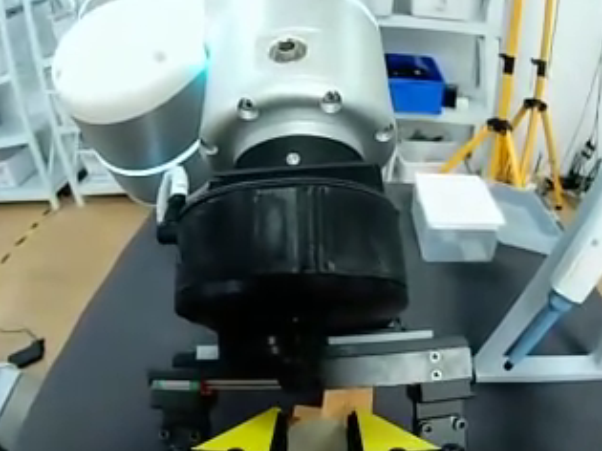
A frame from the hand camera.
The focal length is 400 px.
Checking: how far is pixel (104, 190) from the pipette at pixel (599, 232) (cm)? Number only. 249.0
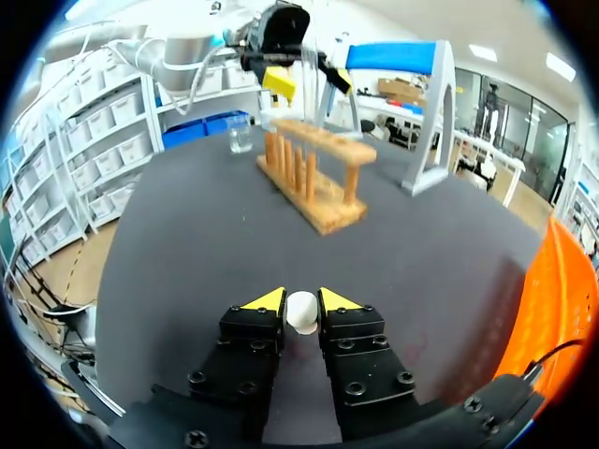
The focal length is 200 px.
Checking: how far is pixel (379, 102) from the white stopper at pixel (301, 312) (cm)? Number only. 242.6
